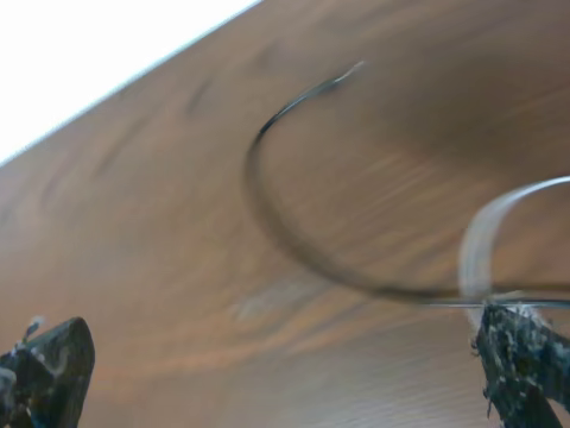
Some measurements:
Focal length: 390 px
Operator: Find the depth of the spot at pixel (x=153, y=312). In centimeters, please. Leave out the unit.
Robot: 36
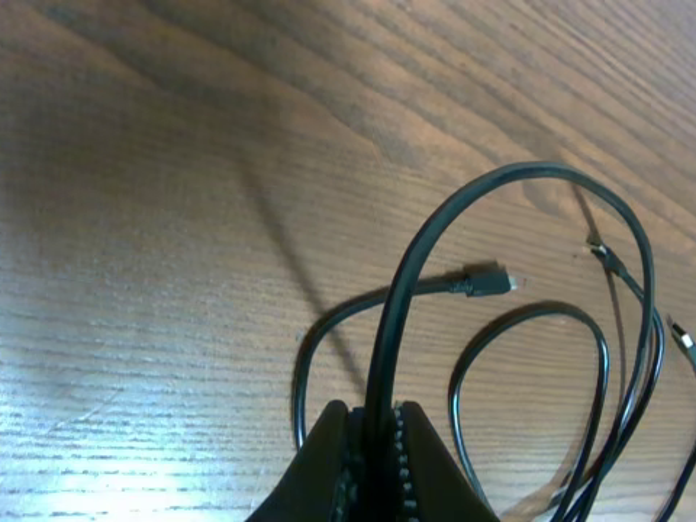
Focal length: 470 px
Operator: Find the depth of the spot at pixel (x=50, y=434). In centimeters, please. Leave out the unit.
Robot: 15
